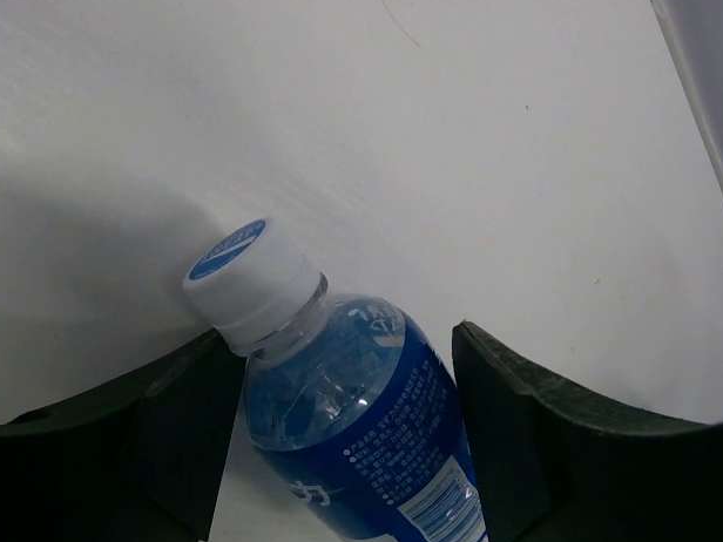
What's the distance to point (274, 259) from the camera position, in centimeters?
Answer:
11.3 cm
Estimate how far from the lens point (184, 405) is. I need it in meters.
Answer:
0.103 m
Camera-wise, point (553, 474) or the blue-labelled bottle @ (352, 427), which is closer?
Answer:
point (553, 474)
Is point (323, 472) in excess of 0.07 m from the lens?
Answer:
yep
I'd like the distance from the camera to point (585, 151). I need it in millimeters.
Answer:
282 mm
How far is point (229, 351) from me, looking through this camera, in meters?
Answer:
0.134 m
